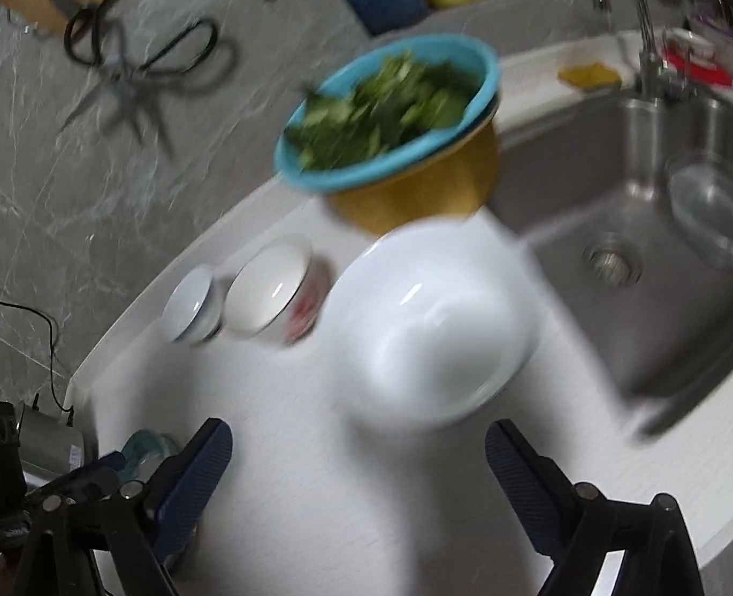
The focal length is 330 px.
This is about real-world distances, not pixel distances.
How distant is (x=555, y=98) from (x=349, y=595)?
0.66m

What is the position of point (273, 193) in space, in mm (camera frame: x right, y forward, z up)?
(-143, 481, 165)

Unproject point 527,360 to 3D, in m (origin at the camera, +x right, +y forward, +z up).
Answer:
(0.121, 0.223, -0.044)

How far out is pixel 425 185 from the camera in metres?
0.28

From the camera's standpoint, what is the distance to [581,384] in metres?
0.19

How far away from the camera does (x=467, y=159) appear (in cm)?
26.8

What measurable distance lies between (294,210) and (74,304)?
0.54 meters

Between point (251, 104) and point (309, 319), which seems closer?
point (309, 319)

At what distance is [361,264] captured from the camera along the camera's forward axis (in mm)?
263

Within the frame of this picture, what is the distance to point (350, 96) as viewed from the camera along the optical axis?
29.5 cm

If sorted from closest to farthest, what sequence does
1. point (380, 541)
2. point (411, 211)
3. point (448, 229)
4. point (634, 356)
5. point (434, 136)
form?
point (380, 541) → point (434, 136) → point (448, 229) → point (411, 211) → point (634, 356)

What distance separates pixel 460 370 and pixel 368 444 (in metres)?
0.10

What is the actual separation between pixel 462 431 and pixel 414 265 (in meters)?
0.14

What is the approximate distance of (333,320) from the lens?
0.25 m

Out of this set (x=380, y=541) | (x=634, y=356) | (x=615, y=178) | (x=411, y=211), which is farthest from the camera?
(x=615, y=178)

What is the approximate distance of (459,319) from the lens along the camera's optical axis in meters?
0.27

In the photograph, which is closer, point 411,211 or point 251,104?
point 411,211

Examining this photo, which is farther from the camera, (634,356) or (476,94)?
(634,356)

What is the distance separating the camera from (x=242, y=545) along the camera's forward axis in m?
0.23

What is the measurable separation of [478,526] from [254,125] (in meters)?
0.52

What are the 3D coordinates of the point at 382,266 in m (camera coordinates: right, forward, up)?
(0.013, 0.272, 0.026)

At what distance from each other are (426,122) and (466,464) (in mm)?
258

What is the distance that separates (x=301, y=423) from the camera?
28.4 cm
